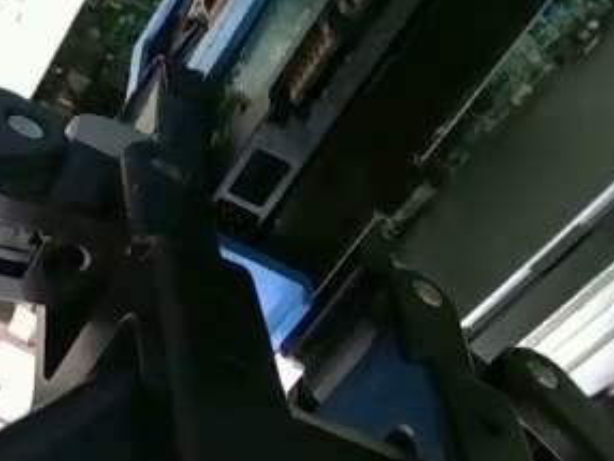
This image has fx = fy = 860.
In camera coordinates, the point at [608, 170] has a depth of 392 mm.
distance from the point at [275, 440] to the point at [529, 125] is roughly 452 mm
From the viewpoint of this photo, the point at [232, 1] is 149 mm away.
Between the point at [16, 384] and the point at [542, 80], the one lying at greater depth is the point at [16, 384].
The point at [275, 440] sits 78 mm from the camera.
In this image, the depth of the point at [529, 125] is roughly 504 mm.
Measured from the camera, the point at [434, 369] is 106 mm away.
